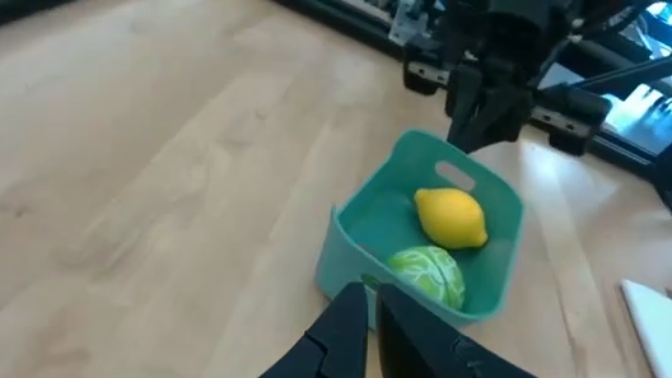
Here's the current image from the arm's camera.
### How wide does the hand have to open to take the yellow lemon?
4.4 cm

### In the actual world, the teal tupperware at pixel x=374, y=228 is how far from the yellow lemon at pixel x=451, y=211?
5.5 cm

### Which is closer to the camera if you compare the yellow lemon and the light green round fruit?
the light green round fruit

